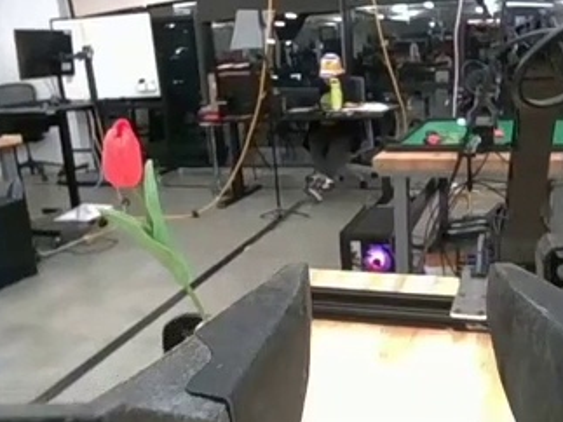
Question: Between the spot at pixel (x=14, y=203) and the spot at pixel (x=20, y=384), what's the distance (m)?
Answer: 1.41

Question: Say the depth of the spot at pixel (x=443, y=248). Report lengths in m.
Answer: 2.72

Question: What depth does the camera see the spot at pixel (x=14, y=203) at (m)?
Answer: 3.54

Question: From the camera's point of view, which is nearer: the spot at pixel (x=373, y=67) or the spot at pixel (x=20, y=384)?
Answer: spot at pixel (x=20, y=384)

